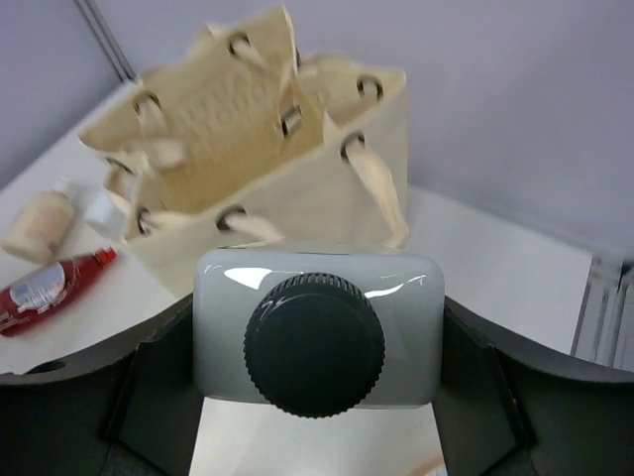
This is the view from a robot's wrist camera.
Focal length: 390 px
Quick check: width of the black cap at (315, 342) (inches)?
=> Roughly 1.3 in.
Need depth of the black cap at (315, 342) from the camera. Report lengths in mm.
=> Roughly 90 mm.
